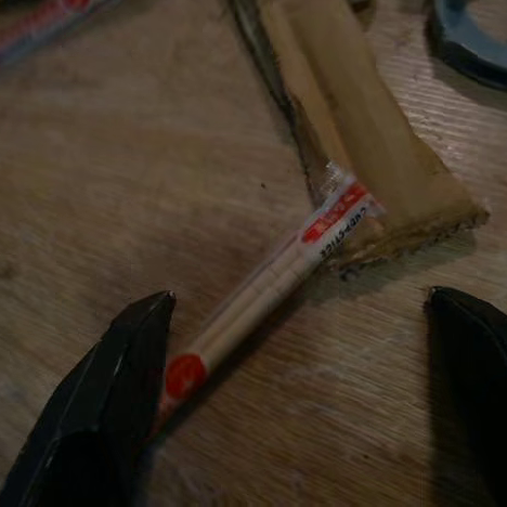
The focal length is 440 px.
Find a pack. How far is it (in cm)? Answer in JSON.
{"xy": [270, 273], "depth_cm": 10.1}
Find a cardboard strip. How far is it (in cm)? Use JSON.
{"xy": [356, 150], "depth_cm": 10.9}
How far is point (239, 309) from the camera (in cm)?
10.0
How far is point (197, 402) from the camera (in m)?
0.103
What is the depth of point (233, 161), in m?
0.124
